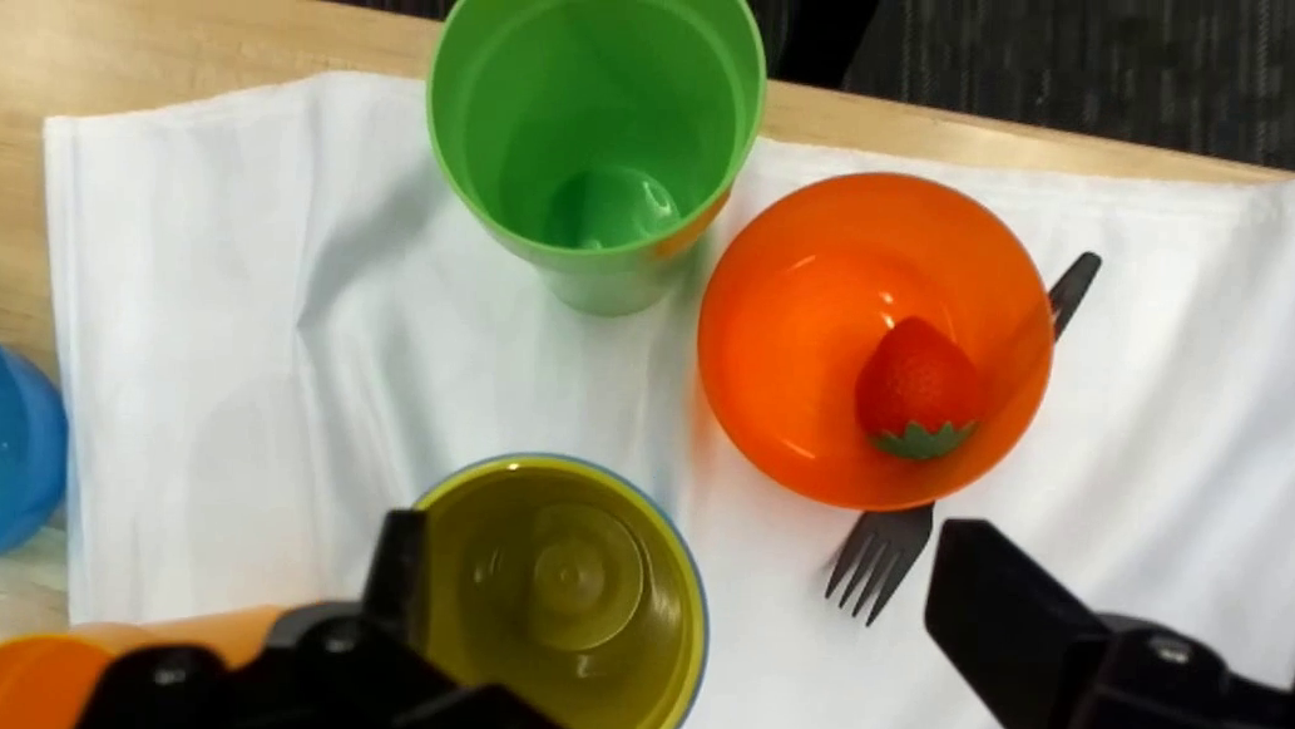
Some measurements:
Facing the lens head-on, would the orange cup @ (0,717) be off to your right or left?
right

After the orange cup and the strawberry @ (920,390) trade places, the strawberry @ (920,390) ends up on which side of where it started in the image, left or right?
left

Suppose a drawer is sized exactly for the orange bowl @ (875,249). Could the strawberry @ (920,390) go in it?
yes

